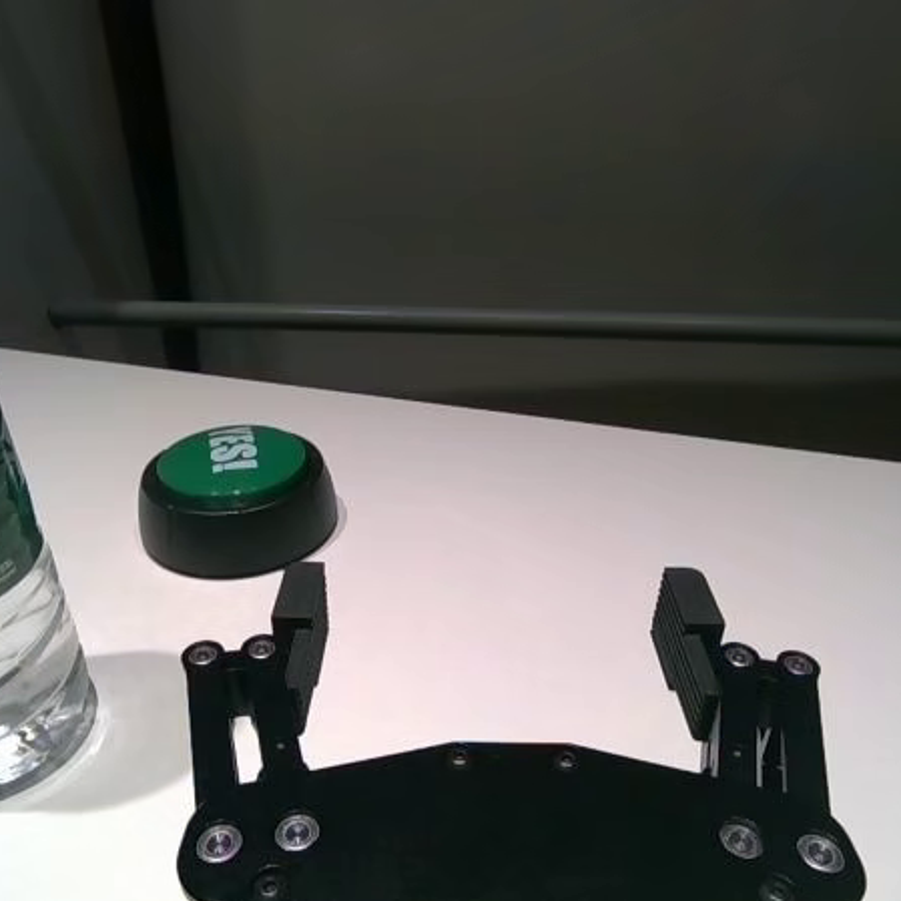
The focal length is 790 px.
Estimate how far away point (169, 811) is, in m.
0.233
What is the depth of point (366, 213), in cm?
92.2
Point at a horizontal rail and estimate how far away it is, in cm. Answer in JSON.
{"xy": [596, 328], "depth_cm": 73.9}
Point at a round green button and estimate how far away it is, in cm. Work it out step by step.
Location: (237, 500)
Opposite edges: (139, 502), (336, 502)
Apparent size = 336 - 139 = 197 px
Real size ~ 8.3 cm
Depth = focal length * real size / apparent size = 790 * 8.3 / 197 = 33.3 cm
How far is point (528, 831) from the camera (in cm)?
10.2
